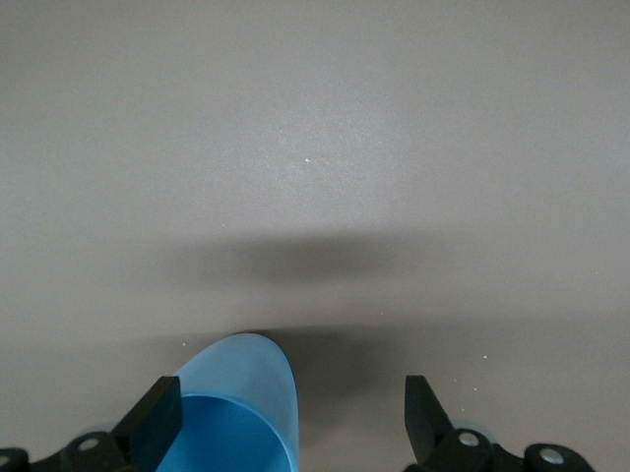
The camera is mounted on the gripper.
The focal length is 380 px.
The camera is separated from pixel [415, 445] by 13.1 cm.
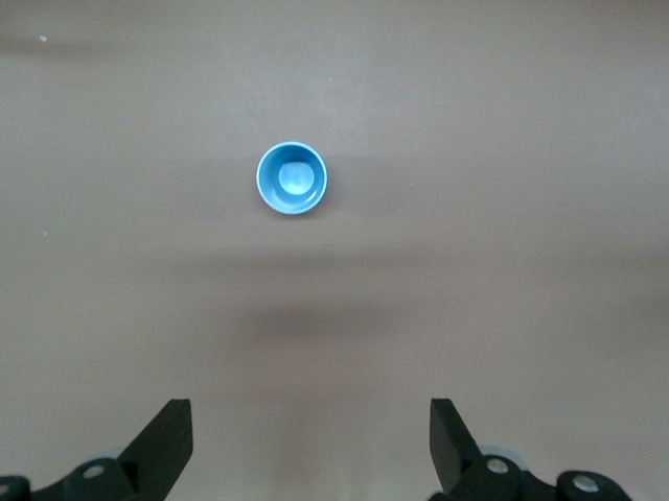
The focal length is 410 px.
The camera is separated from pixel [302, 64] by 52.6 cm.
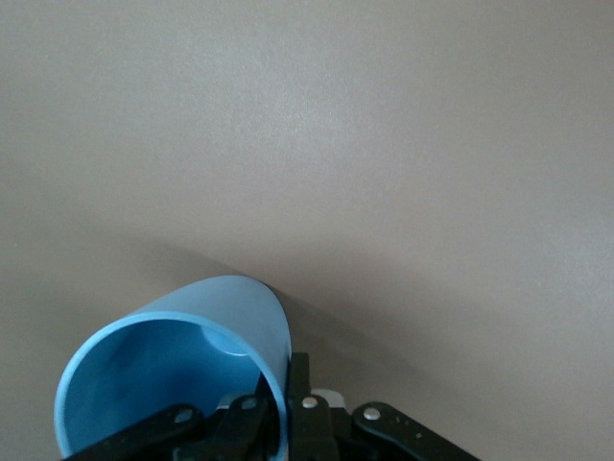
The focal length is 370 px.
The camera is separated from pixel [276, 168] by 20.5 cm.
